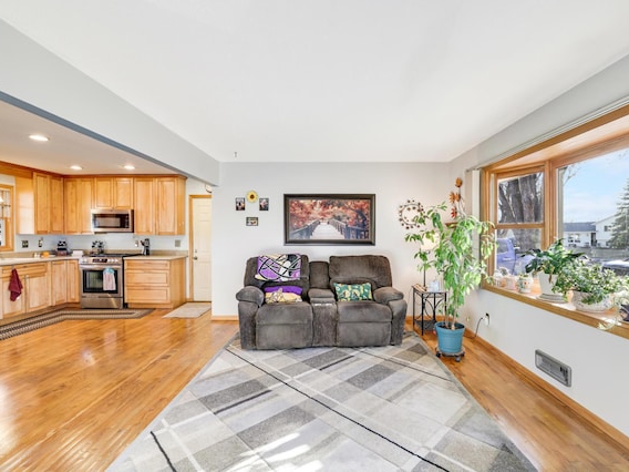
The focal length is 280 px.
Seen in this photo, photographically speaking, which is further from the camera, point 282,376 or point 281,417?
point 282,376

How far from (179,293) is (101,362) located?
2.29m

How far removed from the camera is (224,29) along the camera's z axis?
4.72 feet

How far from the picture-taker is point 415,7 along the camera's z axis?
4.09ft

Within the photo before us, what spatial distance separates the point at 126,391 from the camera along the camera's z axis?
93.2 inches

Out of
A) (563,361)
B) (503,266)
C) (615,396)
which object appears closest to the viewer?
(615,396)

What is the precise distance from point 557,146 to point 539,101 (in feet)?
1.30

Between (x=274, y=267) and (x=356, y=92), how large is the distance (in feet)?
7.68

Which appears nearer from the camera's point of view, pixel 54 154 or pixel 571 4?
pixel 571 4

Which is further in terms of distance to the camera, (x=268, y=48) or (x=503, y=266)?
(x=503, y=266)

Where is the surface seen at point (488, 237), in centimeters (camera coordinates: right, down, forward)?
(196, 2, 300)

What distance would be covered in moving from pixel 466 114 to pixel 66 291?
250 inches

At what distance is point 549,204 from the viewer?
2510 mm

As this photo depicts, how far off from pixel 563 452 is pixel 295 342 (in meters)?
2.29

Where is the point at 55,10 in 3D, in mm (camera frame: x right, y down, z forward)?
(-1188, -1041, 1362)

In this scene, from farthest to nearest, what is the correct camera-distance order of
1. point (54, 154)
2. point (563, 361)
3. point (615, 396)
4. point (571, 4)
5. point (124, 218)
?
point (124, 218) > point (54, 154) > point (563, 361) > point (615, 396) > point (571, 4)

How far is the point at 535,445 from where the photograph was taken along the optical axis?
1.61m

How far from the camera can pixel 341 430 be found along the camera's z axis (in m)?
1.81

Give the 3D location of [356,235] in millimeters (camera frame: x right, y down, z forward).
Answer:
(629, -7, 4083)

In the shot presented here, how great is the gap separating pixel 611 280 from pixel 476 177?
1.73m

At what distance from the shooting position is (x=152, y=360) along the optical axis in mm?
2951

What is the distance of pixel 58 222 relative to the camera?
5060 millimetres

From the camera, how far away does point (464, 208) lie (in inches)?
137
